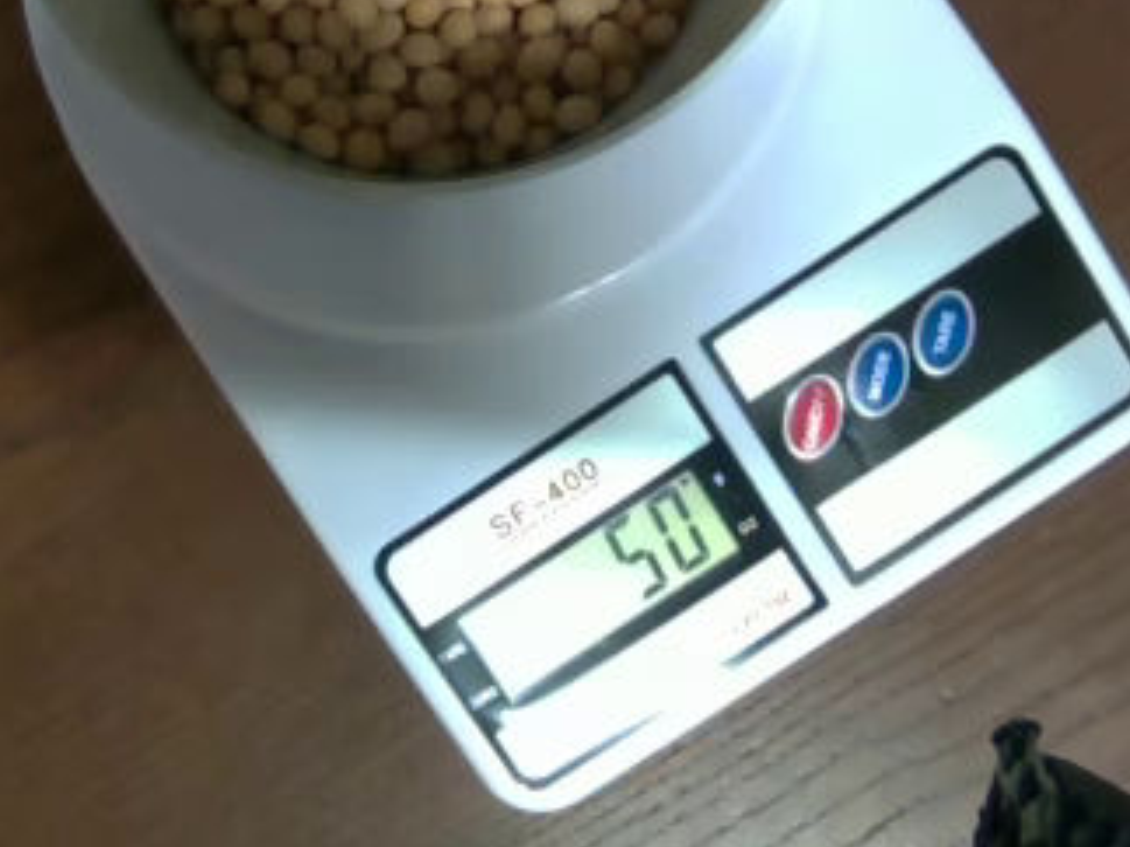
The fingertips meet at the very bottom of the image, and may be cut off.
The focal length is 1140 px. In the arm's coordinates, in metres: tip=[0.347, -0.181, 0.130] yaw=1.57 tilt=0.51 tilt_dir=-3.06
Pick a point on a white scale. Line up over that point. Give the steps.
White scale: pixel (960, 488)
Spot straight below the gripper: (463, 634)
Gap right in the image ~ 0.092 m
Gap up in the image ~ 0.028 m
Image right, in the arm's axes = (cos(yaw), sin(yaw)) = (cos(1.57), sin(1.57)) = (0.001, 1.000)
Image up, in the arm's axes = (-sin(yaw), cos(yaw)) = (-1.000, 0.001)
Move = gap right * image right + gap up * image up = 0.092 * (0.001, 1.000) + 0.028 * (-1.000, 0.001) = (-0.028, 0.092) m
New position = tip + move = (0.347, -0.181) + (-0.028, 0.092) = (0.319, -0.089) m
Distance to move = sqrt((-0.028)**2 + 0.092**2) = 0.096 m
Already lined up (within 0.02 m)? 0.096 >= 0.02, so no
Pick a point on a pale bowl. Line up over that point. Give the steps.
Pale bowl: pixel (718, 173)
Spot straight below the gripper: (463, 634)
Gap right in the image ~ 0.043 m
Gap up in the image ~ 0.081 m
Image right, in the arm's axes = (cos(yaw), sin(yaw)) = (cos(1.57), sin(1.57)) = (0.001, 1.000)
Image up, in the arm's axes = (-sin(yaw), cos(yaw)) = (-1.000, 0.001)
Move = gap right * image right + gap up * image up = 0.043 * (0.001, 1.000) + 0.081 * (-1.000, 0.001) = (-0.081, 0.043) m
New position = tip + move = (0.347, -0.181) + (-0.081, 0.043) = (0.266, -0.138) m
Distance to move = sqrt((-0.081)**2 + 0.043**2) = 0.092 m
Already lined up (within 0.02 m)? 0.092 >= 0.02, so no
